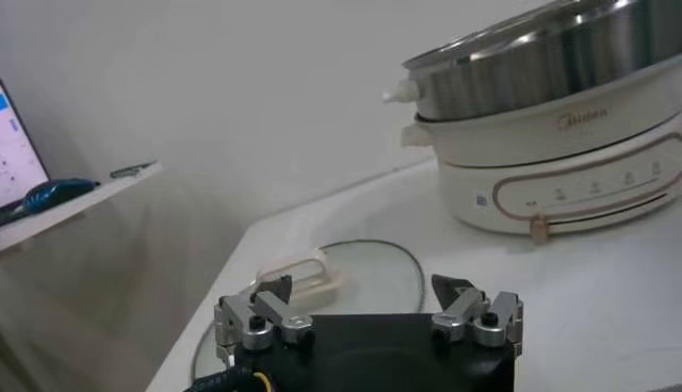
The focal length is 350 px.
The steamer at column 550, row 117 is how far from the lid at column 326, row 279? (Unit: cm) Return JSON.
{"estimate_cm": 28}

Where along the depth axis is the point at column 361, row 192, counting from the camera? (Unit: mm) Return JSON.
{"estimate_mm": 734}

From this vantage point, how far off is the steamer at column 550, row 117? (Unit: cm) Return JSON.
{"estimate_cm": 32}

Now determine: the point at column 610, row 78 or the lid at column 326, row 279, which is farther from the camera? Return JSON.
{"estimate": "lid at column 326, row 279"}

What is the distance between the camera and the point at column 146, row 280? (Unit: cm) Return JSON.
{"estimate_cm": 90}

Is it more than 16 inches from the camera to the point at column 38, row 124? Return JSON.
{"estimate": true}

